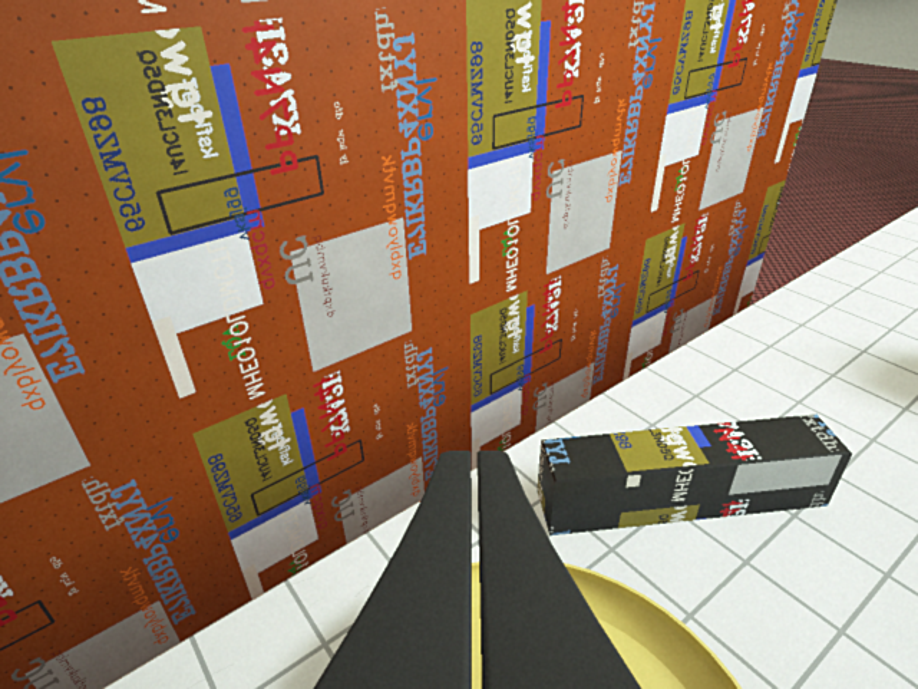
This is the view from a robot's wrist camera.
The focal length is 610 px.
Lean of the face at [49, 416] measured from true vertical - 0°
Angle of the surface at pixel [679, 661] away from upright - 64°
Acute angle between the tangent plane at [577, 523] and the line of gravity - 0°
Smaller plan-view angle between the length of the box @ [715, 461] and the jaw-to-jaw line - 7°
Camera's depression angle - 34°
